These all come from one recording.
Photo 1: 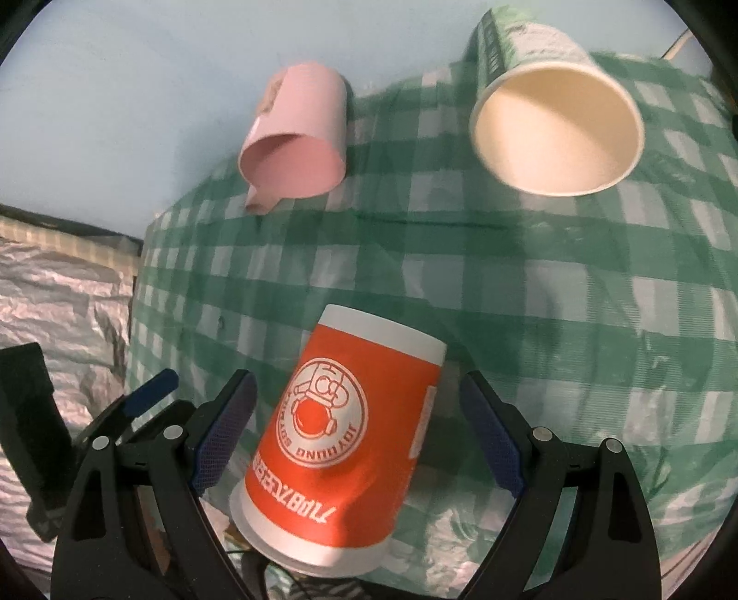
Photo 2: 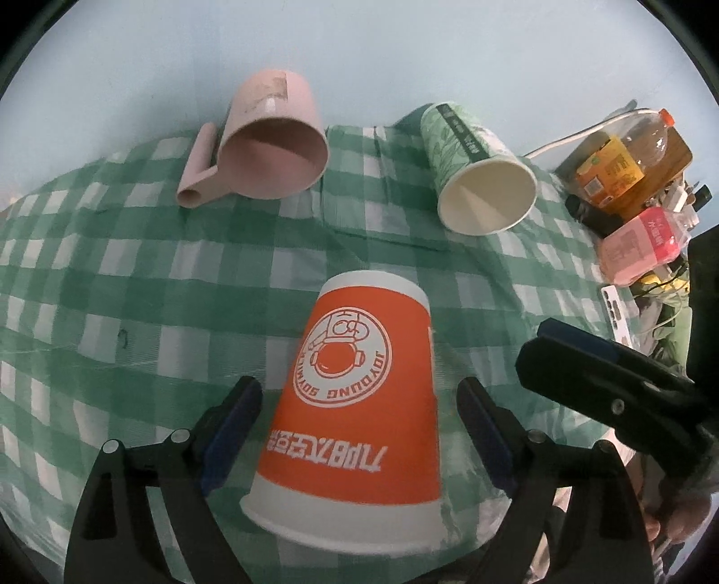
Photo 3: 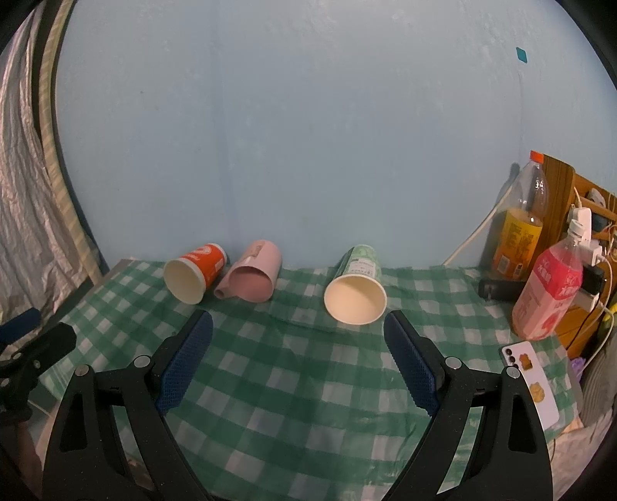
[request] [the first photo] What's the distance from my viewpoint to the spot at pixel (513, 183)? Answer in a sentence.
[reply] The distance from the camera to the spot at pixel (513, 183) is 12.8 centimetres.
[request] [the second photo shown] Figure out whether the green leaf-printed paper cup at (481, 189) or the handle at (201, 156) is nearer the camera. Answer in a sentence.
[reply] Weighing the handle at (201, 156) against the green leaf-printed paper cup at (481, 189) for camera distance, the nearer is the handle.
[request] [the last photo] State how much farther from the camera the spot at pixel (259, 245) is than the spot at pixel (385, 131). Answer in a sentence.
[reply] How much farther the spot at pixel (259, 245) is than the spot at pixel (385, 131) from the camera: 8.0 centimetres.
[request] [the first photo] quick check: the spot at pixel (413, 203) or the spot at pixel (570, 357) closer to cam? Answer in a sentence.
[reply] Checking the spot at pixel (413, 203) against the spot at pixel (570, 357), the one with less depth is the spot at pixel (570, 357).
